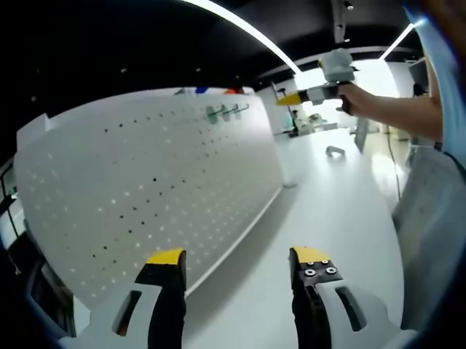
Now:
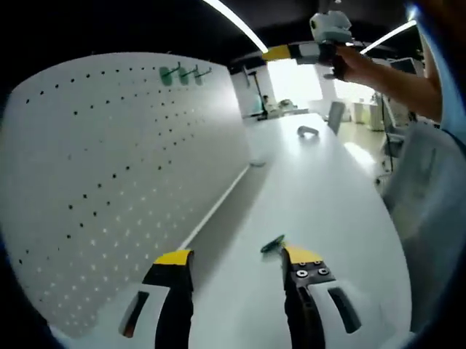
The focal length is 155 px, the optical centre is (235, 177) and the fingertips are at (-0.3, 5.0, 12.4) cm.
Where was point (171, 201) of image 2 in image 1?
[209, 216]
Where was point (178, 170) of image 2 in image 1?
[216, 190]
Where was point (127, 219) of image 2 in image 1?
[169, 230]
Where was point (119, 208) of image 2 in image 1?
[164, 220]
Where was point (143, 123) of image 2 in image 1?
[188, 150]
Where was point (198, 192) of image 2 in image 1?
[235, 210]
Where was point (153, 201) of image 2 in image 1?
[194, 216]
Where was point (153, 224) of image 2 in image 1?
[193, 234]
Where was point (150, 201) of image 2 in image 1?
[191, 216]
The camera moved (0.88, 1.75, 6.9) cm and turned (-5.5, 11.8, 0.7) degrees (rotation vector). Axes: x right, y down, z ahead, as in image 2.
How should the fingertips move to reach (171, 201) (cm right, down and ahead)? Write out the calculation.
Same point in image 1: (209, 216)
Lens distortion: too large to triangulate
Depth ≈ 25.0 cm
Right of the camera ≈ -11.1 cm
Down from the camera ≈ 4.1 cm
Offset = (right, down, depth) − fingertips = (-11.1, 4.1, 25.0) − (-0.3, 5.0, 12.4) = (-10.8, -0.9, 12.6) cm
If I closed now, would that point be between the fingertips? no
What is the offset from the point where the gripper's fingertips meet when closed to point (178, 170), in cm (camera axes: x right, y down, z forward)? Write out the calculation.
Same point in image 1: (216, 190)
Lens distortion: too large to triangulate
Depth ≈ 26.8 cm
Right of the camera ≈ -10.3 cm
Down from the camera ≈ -1.3 cm
Offset = (right, down, depth) − fingertips = (-10.3, -1.3, 26.8) − (-0.3, 5.0, 12.4) = (-10.0, -6.3, 14.4) cm
If I closed now, would that point be between the fingertips? no
